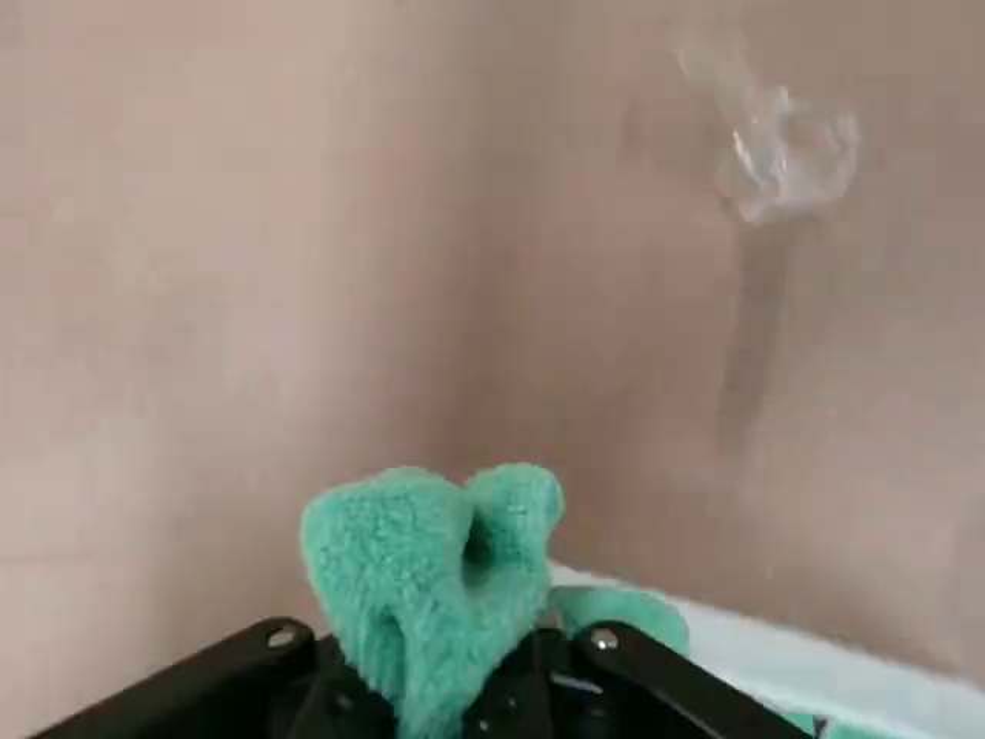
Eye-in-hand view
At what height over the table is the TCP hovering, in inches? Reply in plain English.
I'd estimate 7.7 inches.
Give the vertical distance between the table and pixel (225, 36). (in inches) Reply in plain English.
It's 0.0 inches up.
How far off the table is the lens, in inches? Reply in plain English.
It's 13.6 inches up.
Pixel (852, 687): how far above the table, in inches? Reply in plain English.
It's 1.6 inches up.
